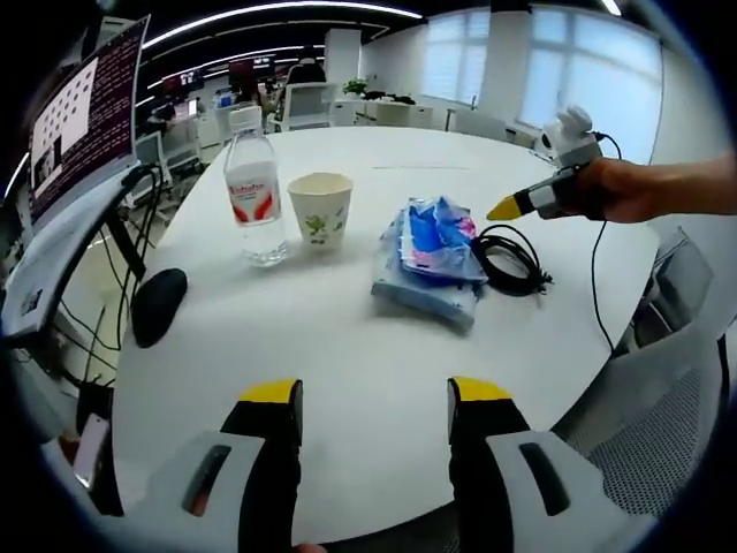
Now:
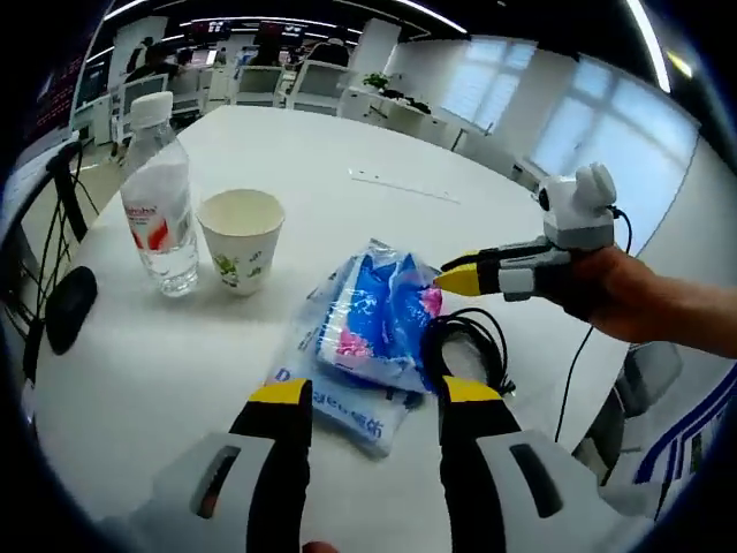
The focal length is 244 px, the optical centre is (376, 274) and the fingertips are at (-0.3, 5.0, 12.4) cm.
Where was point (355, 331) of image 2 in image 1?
[421, 250]
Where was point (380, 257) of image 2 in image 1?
[421, 205]
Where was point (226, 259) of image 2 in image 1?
[317, 218]
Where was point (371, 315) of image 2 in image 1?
[429, 239]
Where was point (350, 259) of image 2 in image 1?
[400, 212]
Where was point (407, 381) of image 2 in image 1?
[470, 272]
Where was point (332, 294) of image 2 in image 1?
[396, 234]
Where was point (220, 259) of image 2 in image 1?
[312, 220]
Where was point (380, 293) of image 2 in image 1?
[430, 226]
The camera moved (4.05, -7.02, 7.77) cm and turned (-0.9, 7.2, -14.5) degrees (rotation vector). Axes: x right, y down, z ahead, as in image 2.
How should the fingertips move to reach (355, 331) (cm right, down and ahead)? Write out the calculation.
In image 1: (421, 250)
Lens distortion: small
Corrected for the turn = (421, 250) rotated by (0.9, -7.2, 14.5) degrees = (395, 255)
Shift in y = 255 - 331 = -76 px
Pixels from centre = 255 - 274 = -19 px
Depth = (focal length * move down - pixels from centre * move ahead) / shift = (244 * (-7.02) - (-19) * 7.77) / (-76) = (-1712.88 - (-147.63)) / (-76) = -1565.25 / (-76) = 20.6 cm
Right of the camera = (x - centre x) * depth / focal length = (355 - 376) * 20.6 / 244 = -1.8 cm
Down from the camera = (y - centre y) * depth / focal length = (331 - 274) * 20.6 / 244 = 4.8 cm
From the fingertips = (right, down, depth) - fingertips = (-1.8, 4.8, 20.6) - (-0.3, 5.0, 12.4) = (-1.5, -0.2, 8.2) cm
Between the fingers? no
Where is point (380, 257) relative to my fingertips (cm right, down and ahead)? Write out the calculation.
In image 1: (421, 205)
Lens distortion: small
Corrected for the turn = (421, 205) rotated by (0.9, -7.2, 14.5) degrees = (406, 212)
Shift in y = 212 - 257 = -45 px
Pixels from centre = 212 - 274 = -62 px
Depth = (focal length * move down - pixels from centre * move ahead) / shift = (244 * (-7.02) - (-62) * 7.77) / (-45) = (-1712.88 - (-481.74)) / (-45) = -1231.14 / (-45) = 27.4 cm
Right of the camera = (x - centre x) * depth / focal length = (380 - 376) * 27.4 / 244 = 0.4 cm
Down from the camera = (y - centre y) * depth / focal length = (257 - 274) * 27.4 / 244 = -1.9 cm
From the fingertips = (right, down, depth) - fingertips = (0.4, -1.9, 27.4) - (-0.3, 5.0, 12.4) = (0.7, -6.9, 15.0) cm
Between the fingers? no
